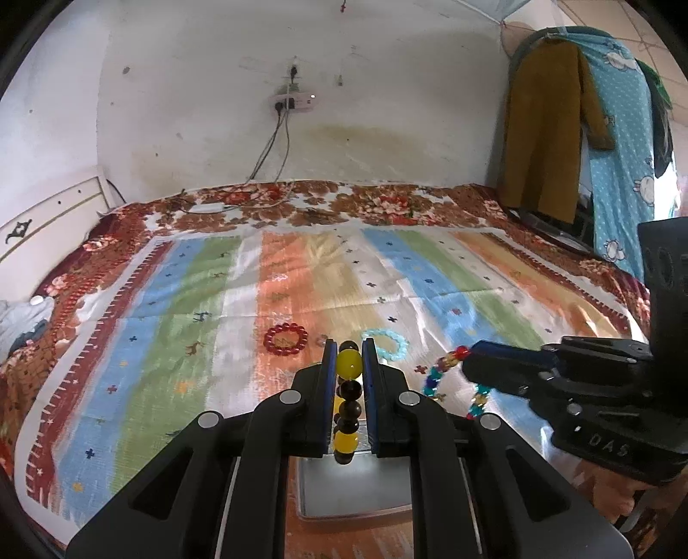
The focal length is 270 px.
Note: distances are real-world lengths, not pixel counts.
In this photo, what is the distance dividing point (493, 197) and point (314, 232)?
0.98 meters

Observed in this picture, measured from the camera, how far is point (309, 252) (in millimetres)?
683

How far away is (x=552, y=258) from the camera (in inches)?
31.43

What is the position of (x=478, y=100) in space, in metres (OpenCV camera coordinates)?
(0.706, -0.997, 1.050)

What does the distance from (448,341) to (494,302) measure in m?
0.21

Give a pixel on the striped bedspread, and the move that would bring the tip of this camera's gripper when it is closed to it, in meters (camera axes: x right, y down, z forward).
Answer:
(172, 327), offset (-0.308, 0.041, 0.254)

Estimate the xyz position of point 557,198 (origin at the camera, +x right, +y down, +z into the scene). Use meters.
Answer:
(0.913, -0.377, 0.844)

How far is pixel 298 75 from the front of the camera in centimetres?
84.8

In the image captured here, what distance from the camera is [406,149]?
3.757ft

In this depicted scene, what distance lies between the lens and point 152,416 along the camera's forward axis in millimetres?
233

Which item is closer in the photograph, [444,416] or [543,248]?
[444,416]

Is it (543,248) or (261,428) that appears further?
(543,248)

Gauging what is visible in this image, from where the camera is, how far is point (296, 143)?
1021mm

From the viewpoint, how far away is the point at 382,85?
94.6 cm

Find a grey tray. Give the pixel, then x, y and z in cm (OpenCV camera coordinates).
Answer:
[353,490], at (0.4, 20.3, 20.1)

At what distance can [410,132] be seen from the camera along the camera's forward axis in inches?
43.27

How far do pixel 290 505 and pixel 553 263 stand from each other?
103.8cm

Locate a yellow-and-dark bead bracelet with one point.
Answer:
[347,402]

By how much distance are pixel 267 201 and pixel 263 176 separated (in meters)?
0.17

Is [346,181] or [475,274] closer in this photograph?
[475,274]
